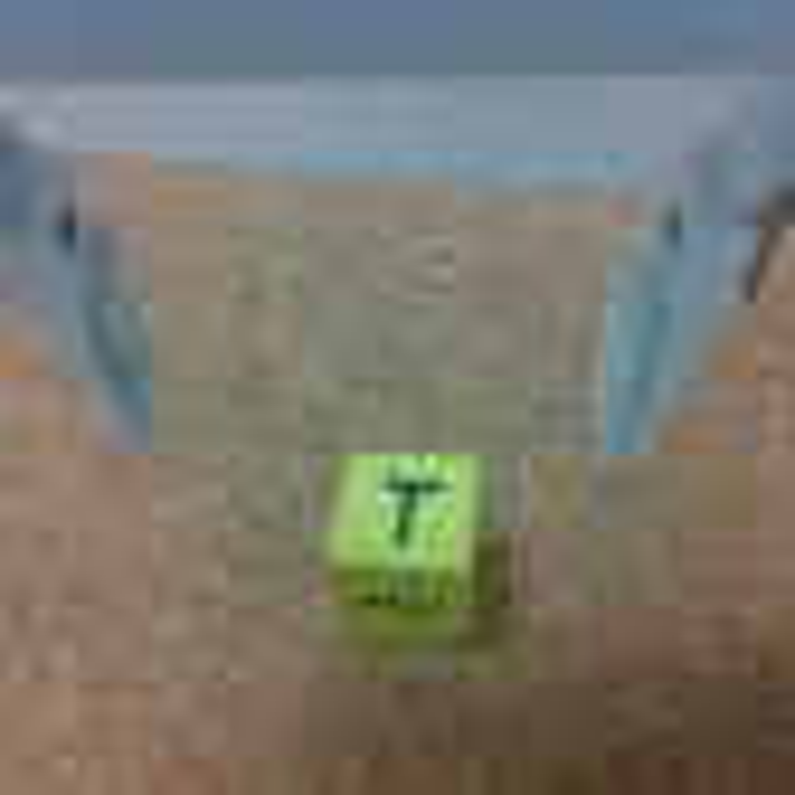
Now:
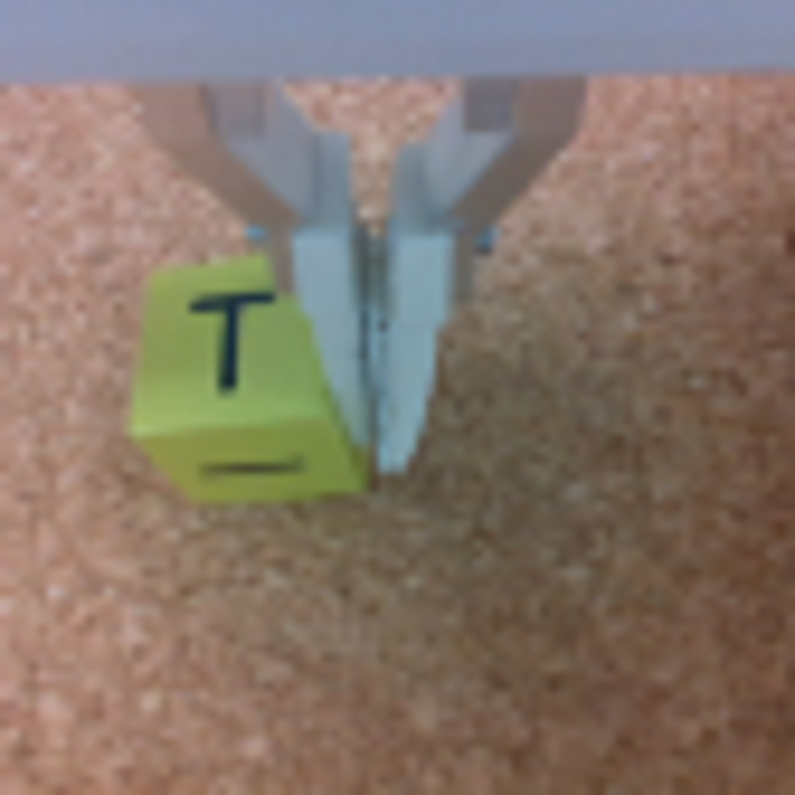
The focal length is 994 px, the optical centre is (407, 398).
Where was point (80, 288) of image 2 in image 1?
[97, 461]
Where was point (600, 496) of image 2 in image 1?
[438, 666]
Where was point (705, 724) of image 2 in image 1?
out of view
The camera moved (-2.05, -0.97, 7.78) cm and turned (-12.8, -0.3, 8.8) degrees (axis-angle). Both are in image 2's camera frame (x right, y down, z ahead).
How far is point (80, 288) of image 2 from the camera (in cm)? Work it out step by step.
In image 1: (97, 461)
Lens distortion: small
With the camera's turn undone = (97, 461) rotated by (12.8, 0.3, -8.8) degrees = (97, 285)
Shift in x = 97 - 80 = 17 px
Pixels from centre = 97 - 407 = -310 px
Depth = (focal length * move right - pixels from centre * move ahead) / shift = (994 * (-2.05) - (-310) * 7.78) / 17 = (-2037.7 - (-2411.8)) / 17 = 374.1 / 17 = 22.0 cm
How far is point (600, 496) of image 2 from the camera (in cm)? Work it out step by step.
In image 1: (438, 666)
Lens distortion: small
With the camera's turn undone = (438, 666) rotated by (12.8, 0.3, -8.8) degrees = (465, 431)
Shift in x = 465 - 600 = -135 px
Pixels from centre = 465 - 407 = 58 px
Depth = (focal length * move right - pixels from centre * move ahead) / shift = (994 * (-2.05) - 58 * 7.78) / (-135) = (-2037.7 - 451.24) / (-135) = -2488.94 / (-135) = 18.4 cm
